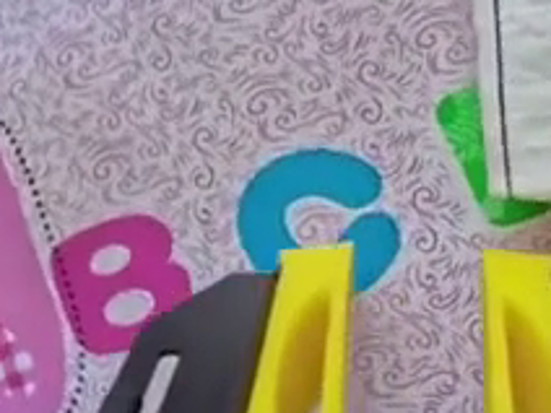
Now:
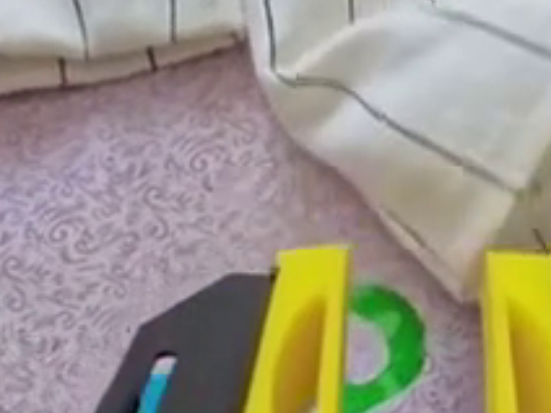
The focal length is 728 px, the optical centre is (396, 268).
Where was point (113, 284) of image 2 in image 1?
[264, 47]
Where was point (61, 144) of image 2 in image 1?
out of view
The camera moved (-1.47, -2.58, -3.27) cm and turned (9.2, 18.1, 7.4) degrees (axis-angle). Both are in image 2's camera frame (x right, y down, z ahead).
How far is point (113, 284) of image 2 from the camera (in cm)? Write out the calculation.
In image 1: (264, 47)
Lens distortion: too large to triangulate
Estimated depth ~ 20.7 cm
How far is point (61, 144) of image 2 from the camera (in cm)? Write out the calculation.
In image 1: out of view, so can't triangulate
Estimated depth ~ 21.2 cm
